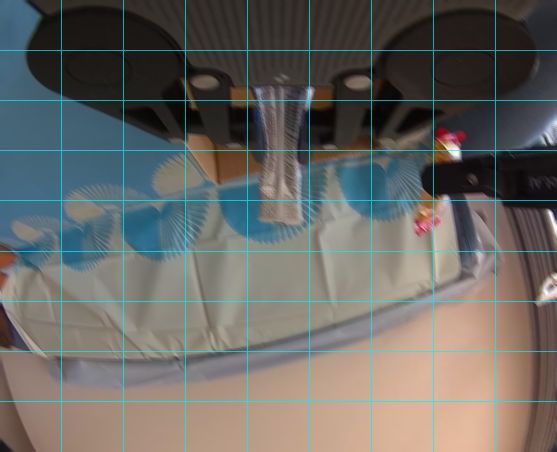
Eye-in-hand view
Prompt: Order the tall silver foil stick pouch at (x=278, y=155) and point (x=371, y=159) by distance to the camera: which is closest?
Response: the tall silver foil stick pouch at (x=278, y=155)

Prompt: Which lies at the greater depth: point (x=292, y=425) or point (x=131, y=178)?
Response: point (x=292, y=425)

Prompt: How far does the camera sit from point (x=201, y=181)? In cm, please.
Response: approx. 60.2 cm

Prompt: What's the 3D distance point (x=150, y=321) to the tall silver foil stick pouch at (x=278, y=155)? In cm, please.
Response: approx. 67.6 cm

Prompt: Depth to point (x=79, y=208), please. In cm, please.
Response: approx. 54.3 cm

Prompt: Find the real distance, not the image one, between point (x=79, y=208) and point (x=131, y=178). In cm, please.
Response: approx. 21.5 cm

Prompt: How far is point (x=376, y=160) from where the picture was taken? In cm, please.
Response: approx. 61.8 cm

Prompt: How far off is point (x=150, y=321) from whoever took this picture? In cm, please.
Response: approx. 60.8 cm

